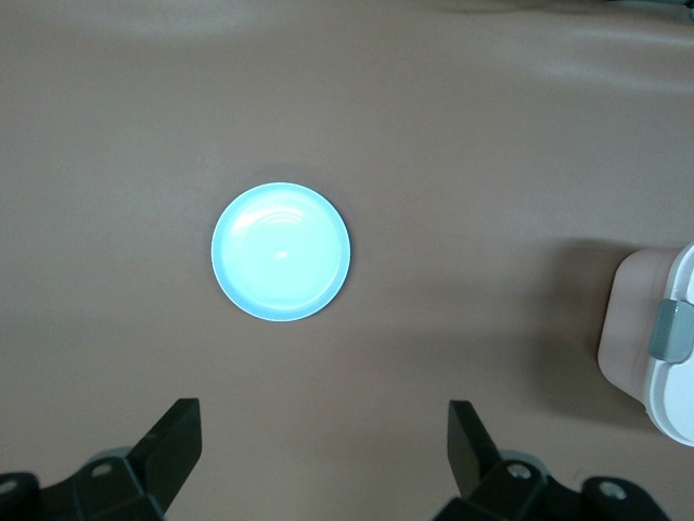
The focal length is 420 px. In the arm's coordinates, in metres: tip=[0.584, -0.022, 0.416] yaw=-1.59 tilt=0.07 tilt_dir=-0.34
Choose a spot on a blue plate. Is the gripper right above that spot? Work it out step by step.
Blue plate: pixel (280, 239)
Going straight down, the gripper lands at: (337, 304)
Gap right in the picture ≈ -0.076 m
Gap up in the picture ≈ 0.092 m
Picture right, in the arm's axes = (cos(yaw), sin(yaw)) = (cos(-1.59), sin(-1.59)) = (-0.019, -1.000)
Picture up, in the arm's axes = (-sin(yaw), cos(yaw)) = (1.000, -0.019)
Move = gap right · picture right + gap up · picture up = -0.076 · (-0.019, -1.000) + 0.092 · (1.000, -0.019) = (0.093, 0.074) m
Goal = tip + move = (0.584, -0.022) + (0.093, 0.074) = (0.677, 0.052) m
Distance to move = √(0.093² + 0.074²) = 0.119 m
Lined up (within 0.02 m)? 0.119 ≥ 0.02, so no
